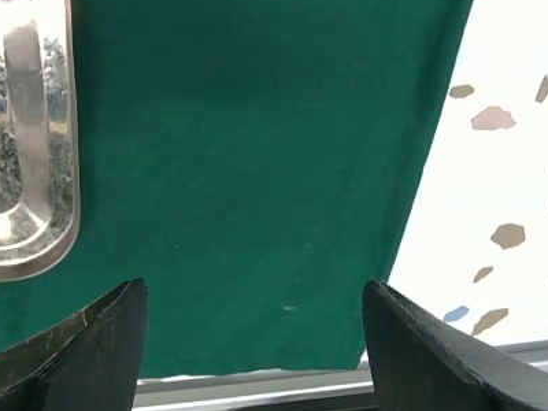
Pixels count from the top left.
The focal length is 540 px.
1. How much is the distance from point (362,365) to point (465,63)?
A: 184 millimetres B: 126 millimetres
A: 184 millimetres
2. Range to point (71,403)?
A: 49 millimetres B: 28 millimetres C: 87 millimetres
C: 87 millimetres
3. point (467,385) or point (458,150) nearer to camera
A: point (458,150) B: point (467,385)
B: point (467,385)
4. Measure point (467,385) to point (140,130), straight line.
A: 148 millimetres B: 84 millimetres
A: 148 millimetres
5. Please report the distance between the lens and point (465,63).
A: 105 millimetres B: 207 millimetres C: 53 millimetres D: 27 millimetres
B: 207 millimetres
